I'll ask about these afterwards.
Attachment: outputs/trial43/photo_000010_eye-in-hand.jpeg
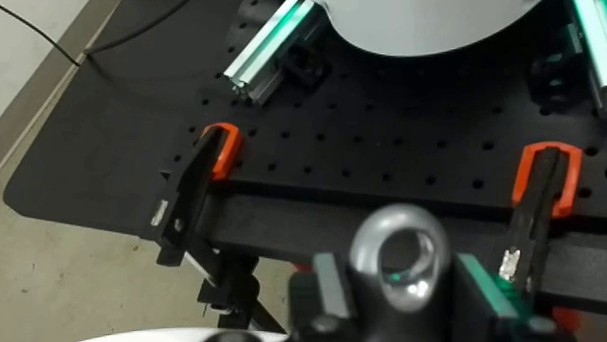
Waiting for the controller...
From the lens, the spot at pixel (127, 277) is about 1409 millimeters away.
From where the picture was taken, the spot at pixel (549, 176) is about 316 millimeters away.
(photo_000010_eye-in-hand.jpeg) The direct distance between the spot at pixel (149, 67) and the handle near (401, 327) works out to 422 millimeters.
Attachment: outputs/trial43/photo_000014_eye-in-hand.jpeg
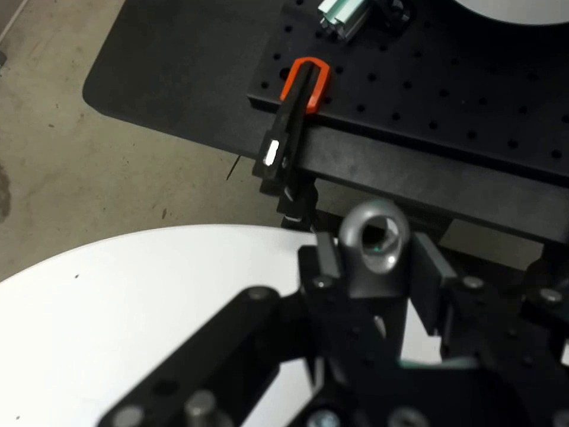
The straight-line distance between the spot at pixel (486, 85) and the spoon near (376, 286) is 209 millimeters.
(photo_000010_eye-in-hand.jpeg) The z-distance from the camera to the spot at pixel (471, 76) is 391 millimeters.
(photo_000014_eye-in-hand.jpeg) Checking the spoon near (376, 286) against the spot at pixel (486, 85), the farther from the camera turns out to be the spot at pixel (486, 85).
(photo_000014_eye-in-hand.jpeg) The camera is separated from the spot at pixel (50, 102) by 1362 millimeters.
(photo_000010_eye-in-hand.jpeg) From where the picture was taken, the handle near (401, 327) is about 156 millimeters away.
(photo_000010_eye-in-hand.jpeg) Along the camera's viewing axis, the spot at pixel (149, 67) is 529 millimeters out.
